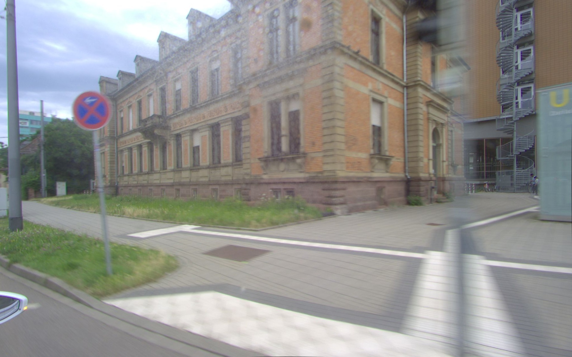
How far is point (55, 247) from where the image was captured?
6304 mm

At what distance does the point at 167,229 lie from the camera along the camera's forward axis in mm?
9245

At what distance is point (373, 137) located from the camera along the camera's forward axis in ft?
47.6

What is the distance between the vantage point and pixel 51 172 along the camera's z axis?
41.6 metres

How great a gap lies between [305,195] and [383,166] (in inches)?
187

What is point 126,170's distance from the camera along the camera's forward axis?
101 ft

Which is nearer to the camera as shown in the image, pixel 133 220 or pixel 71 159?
pixel 133 220

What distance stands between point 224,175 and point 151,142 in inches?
499

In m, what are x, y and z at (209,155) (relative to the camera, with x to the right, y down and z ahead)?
(-5.14, -1.86, 19.62)

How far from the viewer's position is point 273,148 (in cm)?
1467

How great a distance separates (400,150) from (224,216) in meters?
10.8

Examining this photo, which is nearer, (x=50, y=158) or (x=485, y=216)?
(x=485, y=216)

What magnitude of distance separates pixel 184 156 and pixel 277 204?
12.4 m

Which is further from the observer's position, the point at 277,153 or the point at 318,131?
the point at 277,153

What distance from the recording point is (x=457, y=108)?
2.54 metres

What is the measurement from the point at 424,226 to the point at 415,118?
28.8ft

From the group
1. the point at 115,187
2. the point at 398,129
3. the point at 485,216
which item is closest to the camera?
the point at 485,216

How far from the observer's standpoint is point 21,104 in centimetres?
950

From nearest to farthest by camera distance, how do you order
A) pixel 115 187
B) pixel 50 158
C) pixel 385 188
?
pixel 385 188
pixel 115 187
pixel 50 158

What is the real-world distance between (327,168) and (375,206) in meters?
3.51

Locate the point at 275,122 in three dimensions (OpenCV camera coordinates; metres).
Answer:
(-0.55, -3.03, 14.88)

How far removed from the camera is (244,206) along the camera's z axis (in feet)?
40.8

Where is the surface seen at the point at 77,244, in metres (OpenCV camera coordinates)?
(-4.64, 1.30, 6.50)
